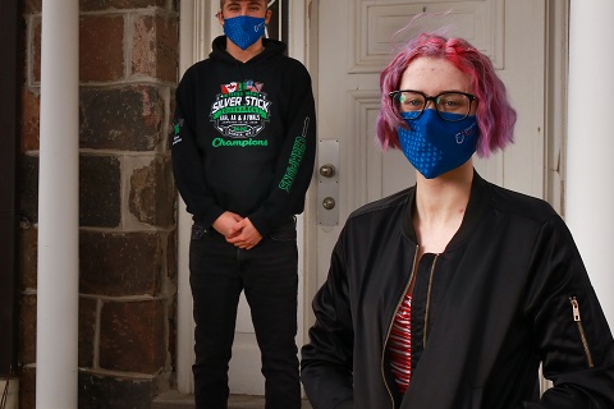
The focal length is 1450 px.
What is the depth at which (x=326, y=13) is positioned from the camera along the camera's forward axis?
6.82 meters

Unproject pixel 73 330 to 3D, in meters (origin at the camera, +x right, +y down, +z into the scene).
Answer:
(-1.11, 0.60, 6.84)

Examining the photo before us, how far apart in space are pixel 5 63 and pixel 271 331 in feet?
8.29

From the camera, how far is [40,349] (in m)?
6.78

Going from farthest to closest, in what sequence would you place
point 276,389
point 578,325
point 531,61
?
point 531,61 → point 276,389 → point 578,325

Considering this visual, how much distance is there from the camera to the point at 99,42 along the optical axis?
692 centimetres

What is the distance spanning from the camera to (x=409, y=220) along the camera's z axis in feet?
8.73

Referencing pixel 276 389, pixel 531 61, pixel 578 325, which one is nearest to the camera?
pixel 578 325

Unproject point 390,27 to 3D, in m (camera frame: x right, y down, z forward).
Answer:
(0.39, -0.82, 6.74)

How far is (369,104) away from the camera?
6759 mm

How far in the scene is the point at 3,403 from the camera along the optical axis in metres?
6.98

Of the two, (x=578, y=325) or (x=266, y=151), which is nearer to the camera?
(x=578, y=325)

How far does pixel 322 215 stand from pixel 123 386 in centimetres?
125

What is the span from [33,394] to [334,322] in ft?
15.2

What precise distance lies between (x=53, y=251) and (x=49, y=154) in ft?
1.50

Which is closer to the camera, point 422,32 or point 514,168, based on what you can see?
point 422,32

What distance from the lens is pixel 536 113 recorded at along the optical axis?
6.44 meters

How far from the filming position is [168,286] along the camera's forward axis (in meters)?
6.96

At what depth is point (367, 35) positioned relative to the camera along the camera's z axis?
22.2 feet

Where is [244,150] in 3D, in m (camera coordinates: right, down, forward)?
(-0.22, -0.20, 5.24)

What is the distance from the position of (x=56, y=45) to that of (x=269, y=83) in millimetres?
1889

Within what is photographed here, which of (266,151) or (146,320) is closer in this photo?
(266,151)

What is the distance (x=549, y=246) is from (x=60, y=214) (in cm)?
452
